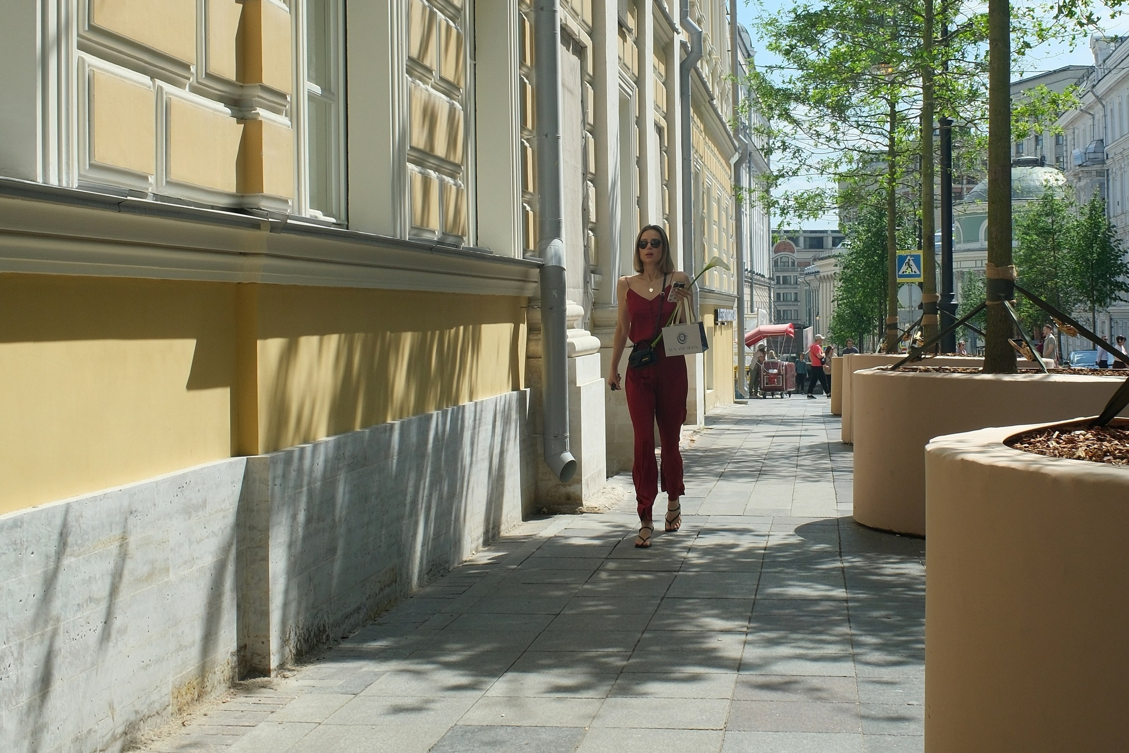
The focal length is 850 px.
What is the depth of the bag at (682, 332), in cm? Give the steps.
Opposite edges: (681, 303), (681, 355)
Physical span ≈ 27.0 cm
Span in the image = 355 - 303 = 52 px
Distance = focal length * physical span / span in the image = 850 * 27.0 / 52 = 441.3 cm
